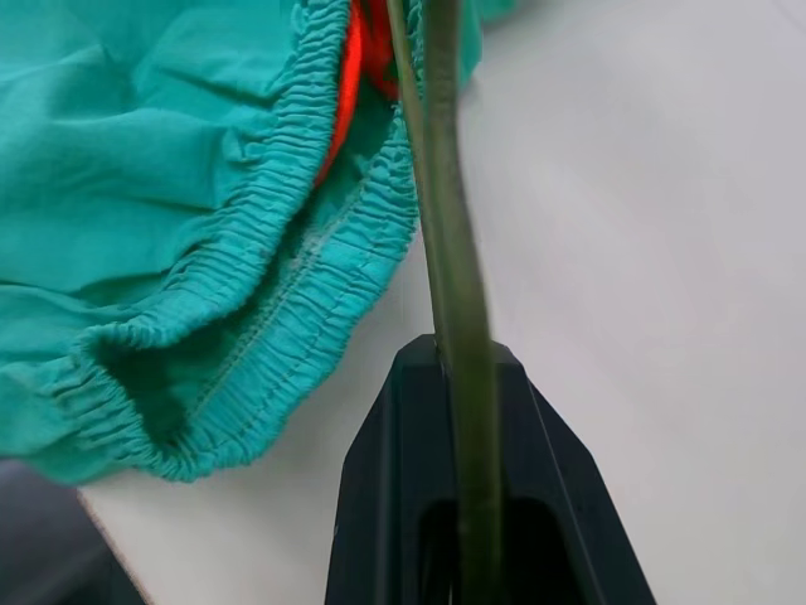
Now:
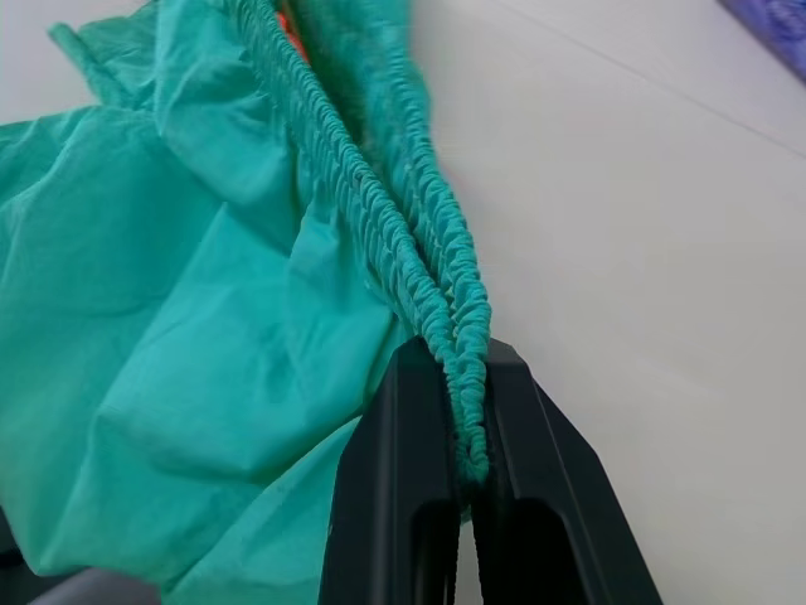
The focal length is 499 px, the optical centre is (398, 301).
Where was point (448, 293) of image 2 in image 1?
moved
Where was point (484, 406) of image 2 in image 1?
on the gripper
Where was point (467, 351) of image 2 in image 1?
moved
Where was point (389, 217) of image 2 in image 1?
moved
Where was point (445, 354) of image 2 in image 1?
moved
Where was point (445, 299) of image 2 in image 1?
moved
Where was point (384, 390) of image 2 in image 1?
on the gripper
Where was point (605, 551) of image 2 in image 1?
on the gripper
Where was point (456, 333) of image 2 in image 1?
moved
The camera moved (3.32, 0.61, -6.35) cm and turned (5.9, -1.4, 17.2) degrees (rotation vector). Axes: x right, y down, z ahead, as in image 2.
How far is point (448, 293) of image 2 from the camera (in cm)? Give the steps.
In image 1: it moved, so can't triangulate
Depth by eye ≈ 8.4 cm
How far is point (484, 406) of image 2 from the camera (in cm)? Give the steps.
In image 1: it moves with the camera, so can't triangulate
Depth by eye ≈ 6.9 cm
